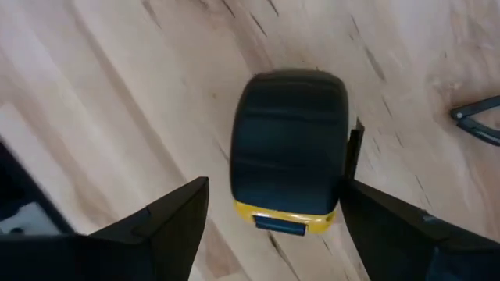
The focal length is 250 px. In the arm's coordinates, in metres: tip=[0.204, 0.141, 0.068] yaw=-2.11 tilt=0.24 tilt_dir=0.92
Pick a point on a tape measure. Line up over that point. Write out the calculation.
Tape measure: at (289, 148)
Where the gripper would land: (276, 185)
Gap right in the image ≈ 0.004 m
Gap up in the image ≈ 0.018 m
Image right, in the arm's axes = (cos(yaw), sin(yaw)) = (cos(-2.11), sin(-2.11)) = (-0.513, -0.858)
Image up, in the arm's axes = (-sin(yaw), cos(yaw)) = (0.858, -0.513)
Move = gap right × image right + gap up × image up = 0.004 × (-0.513, -0.858) + 0.018 × (0.858, -0.513) = (0.013, -0.013) m
New position = tip + move = (0.204, 0.141) + (0.013, -0.013) = (0.217, 0.128) m
Length of the move = √(0.013² + (-0.013)²) = 0.018 m
Already lined up (within 0.02 m)? 0.018 < 0.02, so yes
